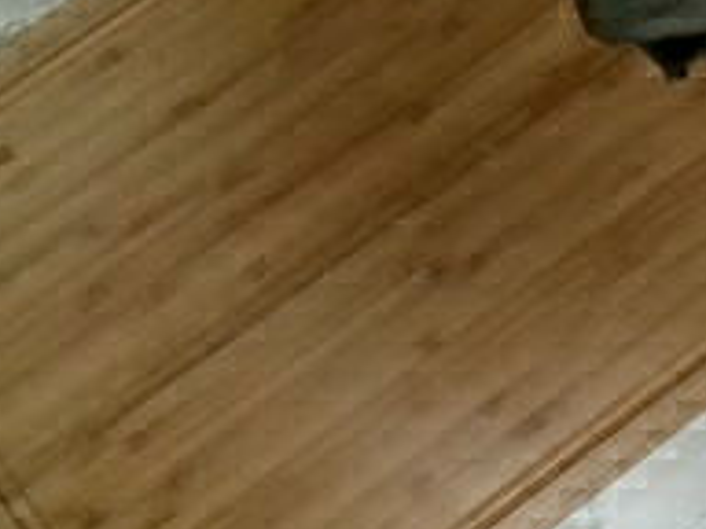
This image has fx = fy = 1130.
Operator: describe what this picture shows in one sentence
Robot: A blurry close-up of a wooden board with a grooved edge on a pale surface, with a dark object poking in at the top right corner.
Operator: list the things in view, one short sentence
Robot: A brown wooden board, a whitish surface under it, and a dark grey-black object at the top right.
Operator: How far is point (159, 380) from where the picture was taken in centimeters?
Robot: about 47 centimetres
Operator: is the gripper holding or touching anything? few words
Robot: Nothing visibly held; contact can't be confirmed
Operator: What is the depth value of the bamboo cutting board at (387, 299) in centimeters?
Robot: about 46 centimetres
